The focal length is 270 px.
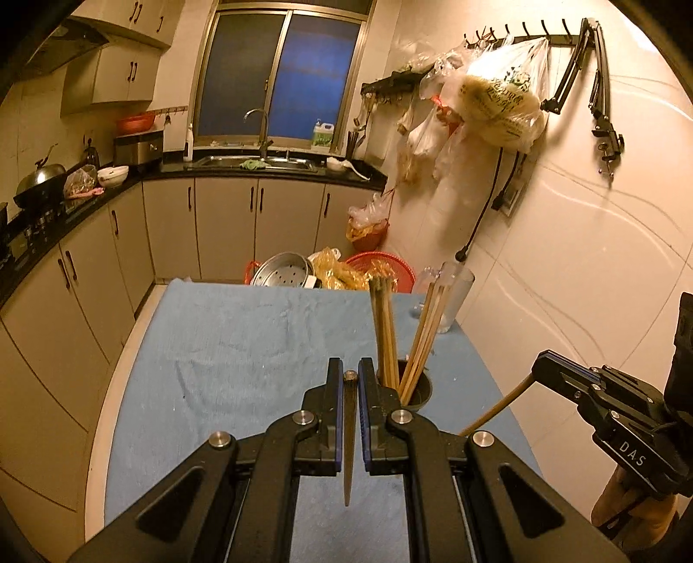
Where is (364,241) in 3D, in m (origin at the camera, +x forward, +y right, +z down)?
(1.373, 0.094, -0.290)

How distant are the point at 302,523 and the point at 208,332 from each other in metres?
0.356

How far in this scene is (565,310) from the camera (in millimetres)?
423

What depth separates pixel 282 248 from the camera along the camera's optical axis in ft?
5.065

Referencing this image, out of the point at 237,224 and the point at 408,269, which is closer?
the point at 408,269

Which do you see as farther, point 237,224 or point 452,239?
point 237,224

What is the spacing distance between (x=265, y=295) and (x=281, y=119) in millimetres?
1639

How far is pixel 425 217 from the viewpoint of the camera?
3.299 feet

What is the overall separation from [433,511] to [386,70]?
2.074 meters

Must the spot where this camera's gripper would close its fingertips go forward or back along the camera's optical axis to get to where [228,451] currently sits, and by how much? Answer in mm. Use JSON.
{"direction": "back", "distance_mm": 69}

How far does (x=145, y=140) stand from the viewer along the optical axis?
91.4 centimetres

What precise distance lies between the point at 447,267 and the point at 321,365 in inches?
12.70

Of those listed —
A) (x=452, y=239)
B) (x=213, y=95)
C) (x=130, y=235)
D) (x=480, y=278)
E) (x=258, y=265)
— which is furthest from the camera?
(x=213, y=95)

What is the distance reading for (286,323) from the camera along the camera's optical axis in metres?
0.507

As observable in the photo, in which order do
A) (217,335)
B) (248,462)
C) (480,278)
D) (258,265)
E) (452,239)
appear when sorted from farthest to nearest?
(258,265) → (452,239) → (480,278) → (217,335) → (248,462)

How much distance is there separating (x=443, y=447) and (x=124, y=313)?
5.149 feet

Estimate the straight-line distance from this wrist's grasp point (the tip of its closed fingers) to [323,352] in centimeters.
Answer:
34.8

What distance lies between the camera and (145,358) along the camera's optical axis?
352 millimetres

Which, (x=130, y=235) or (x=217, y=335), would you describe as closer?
(x=217, y=335)

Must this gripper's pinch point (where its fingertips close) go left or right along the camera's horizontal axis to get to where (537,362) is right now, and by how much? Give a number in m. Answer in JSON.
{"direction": "right", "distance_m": 0.125}

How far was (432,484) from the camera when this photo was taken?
0.168 ft

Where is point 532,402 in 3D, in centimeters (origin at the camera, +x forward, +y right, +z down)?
(47.6, 44.0, 24.8)

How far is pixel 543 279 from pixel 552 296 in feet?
0.151

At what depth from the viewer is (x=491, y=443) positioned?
61 millimetres

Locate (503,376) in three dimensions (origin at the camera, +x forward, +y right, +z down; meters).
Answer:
(0.585, 0.413, 0.209)

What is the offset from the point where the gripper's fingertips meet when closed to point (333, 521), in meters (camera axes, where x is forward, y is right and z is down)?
(0.111, -0.015, 0.242)

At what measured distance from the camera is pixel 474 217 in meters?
0.720
